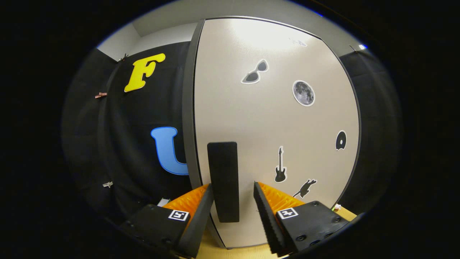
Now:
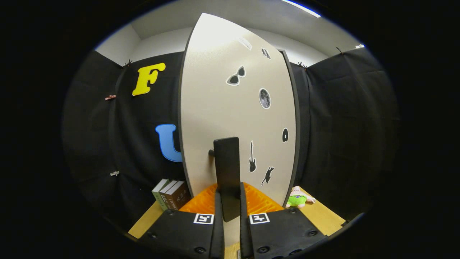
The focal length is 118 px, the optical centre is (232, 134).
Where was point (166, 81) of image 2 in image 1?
[166, 73]
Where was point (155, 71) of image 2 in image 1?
[152, 62]
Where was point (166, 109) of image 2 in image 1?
[165, 108]
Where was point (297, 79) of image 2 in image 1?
hidden
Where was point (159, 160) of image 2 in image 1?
[157, 172]
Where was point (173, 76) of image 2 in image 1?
[174, 67]
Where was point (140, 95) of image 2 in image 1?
[133, 92]
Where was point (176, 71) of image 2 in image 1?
[178, 61]
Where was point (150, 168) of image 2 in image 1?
[147, 181]
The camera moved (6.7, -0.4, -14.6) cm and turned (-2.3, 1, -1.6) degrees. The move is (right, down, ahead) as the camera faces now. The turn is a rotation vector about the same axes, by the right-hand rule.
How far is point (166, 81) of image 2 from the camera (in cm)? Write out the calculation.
Match in image 1: (166, 73)
Lens distortion: too large to triangulate
Depth by eye: about 66.9 cm
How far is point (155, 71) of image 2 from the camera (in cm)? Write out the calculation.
Match in image 1: (152, 62)
Lens distortion: too large to triangulate
Depth by eye: about 63.7 cm
